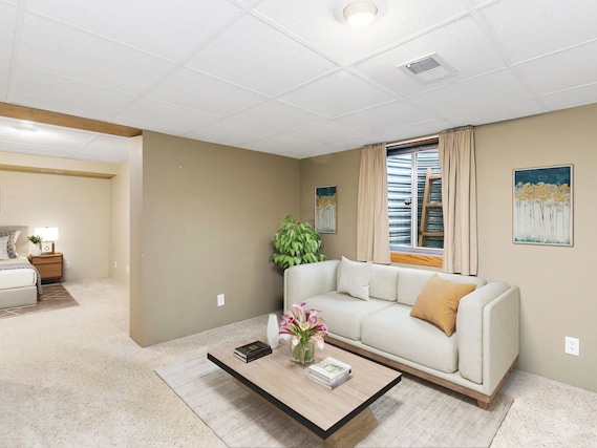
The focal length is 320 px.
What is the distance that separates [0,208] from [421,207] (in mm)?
7110

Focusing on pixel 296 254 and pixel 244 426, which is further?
pixel 296 254

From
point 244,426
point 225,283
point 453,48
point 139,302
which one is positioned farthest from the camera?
point 225,283

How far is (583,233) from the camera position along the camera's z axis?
250cm

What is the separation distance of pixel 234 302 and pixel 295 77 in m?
2.95

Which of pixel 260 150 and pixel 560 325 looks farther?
pixel 260 150

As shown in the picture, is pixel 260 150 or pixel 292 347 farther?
pixel 260 150

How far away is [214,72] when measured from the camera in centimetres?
201

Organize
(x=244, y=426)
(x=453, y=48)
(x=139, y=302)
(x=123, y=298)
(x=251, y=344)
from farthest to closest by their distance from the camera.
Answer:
(x=123, y=298), (x=139, y=302), (x=251, y=344), (x=244, y=426), (x=453, y=48)

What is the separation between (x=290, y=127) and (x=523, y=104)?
1.97 metres

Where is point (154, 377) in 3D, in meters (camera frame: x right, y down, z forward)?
(-1.20, 1.28, 2.68)

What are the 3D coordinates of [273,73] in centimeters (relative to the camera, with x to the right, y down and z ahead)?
(-16, -95, 202)

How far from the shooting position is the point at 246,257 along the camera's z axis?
4229mm

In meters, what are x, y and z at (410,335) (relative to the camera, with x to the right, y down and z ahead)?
(0.90, 0.89, 2.54)

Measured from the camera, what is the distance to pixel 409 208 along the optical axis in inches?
149

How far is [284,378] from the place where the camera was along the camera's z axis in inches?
80.8

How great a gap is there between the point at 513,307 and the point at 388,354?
1105 millimetres

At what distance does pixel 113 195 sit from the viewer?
6.59 meters

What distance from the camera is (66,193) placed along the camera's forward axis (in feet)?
20.9

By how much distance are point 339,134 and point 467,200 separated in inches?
57.5

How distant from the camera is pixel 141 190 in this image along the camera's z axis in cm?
333

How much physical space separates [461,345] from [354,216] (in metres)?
2.16

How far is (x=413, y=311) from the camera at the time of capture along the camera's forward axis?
281 cm
